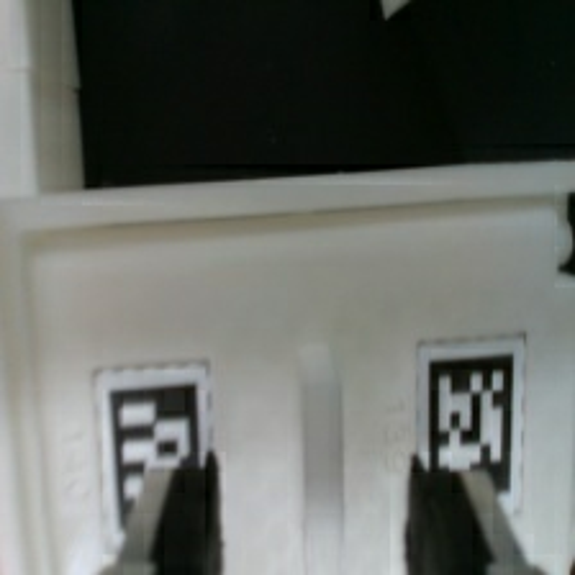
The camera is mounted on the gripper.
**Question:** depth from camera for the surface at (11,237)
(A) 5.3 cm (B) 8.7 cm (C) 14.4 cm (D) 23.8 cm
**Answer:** (B) 8.7 cm

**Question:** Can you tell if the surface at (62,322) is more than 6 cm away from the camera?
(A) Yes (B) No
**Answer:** (A) Yes

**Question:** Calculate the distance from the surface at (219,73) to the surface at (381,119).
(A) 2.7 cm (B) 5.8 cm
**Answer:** (B) 5.8 cm

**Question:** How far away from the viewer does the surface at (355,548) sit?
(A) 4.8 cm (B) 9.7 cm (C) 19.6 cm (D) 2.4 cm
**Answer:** (B) 9.7 cm

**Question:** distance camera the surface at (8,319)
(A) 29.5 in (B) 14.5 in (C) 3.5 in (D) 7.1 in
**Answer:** (C) 3.5 in

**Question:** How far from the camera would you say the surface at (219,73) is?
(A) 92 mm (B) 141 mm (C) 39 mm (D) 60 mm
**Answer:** (B) 141 mm

